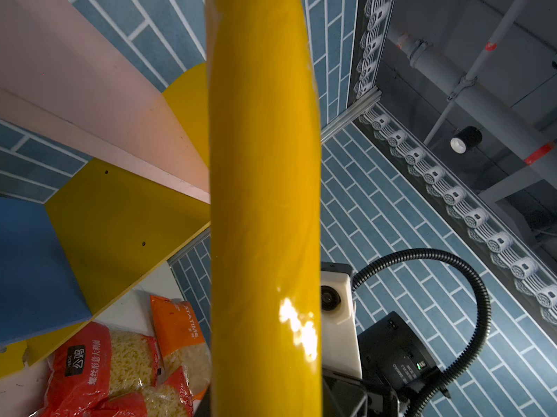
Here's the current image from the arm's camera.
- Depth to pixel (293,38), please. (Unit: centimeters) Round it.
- 6 cm
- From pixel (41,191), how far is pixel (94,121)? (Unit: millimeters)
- 445 mm
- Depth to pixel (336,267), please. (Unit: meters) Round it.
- 0.16 m
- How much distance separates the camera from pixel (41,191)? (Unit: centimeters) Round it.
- 42 cm
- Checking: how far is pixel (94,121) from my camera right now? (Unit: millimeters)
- 133 mm
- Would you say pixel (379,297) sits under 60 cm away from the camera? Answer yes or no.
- no
